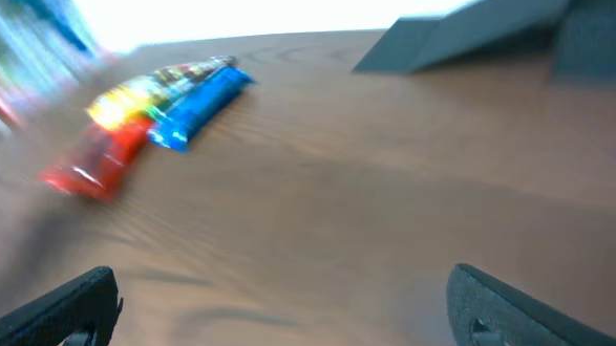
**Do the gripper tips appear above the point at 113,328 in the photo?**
yes

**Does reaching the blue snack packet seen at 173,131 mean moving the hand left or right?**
left

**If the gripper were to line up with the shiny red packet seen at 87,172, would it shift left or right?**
left

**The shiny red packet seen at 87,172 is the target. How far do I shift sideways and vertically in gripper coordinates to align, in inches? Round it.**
left: 10 inches; down: 5 inches

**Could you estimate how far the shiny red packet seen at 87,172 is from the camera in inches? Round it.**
17 inches

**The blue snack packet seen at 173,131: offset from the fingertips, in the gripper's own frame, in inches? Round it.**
left: 6 inches; down: 3 inches; forward: 15 inches

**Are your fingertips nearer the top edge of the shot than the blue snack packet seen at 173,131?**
no

